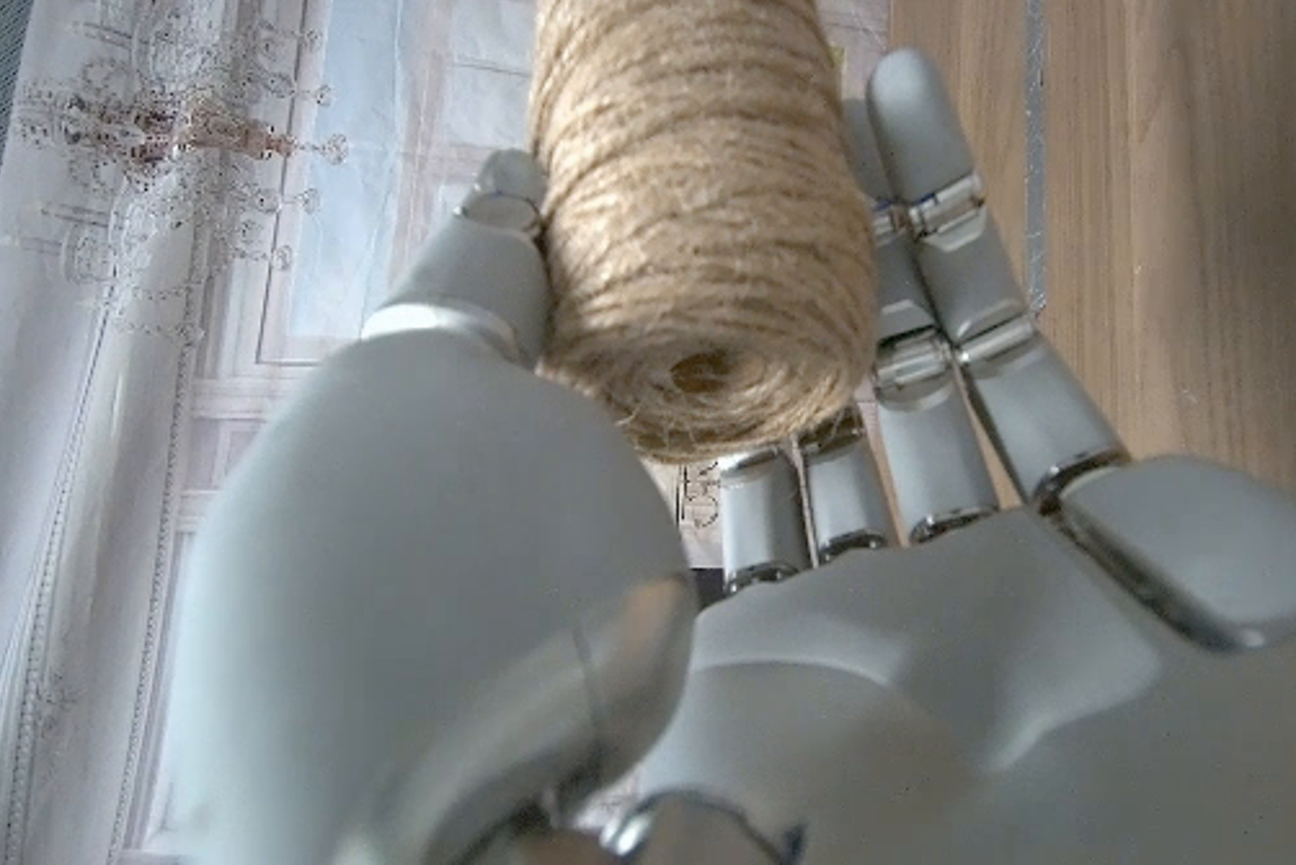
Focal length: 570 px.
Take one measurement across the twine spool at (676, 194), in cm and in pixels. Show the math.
Physical size: about 5.0 cm
Opposite edges: (547, 202), (856, 185)
Apparent size = sqrt((856 - 547)^2 + (202 - 185)^2) = 309 px
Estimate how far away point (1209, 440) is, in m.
0.238
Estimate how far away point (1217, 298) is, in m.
0.238
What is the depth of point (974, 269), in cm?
10.5
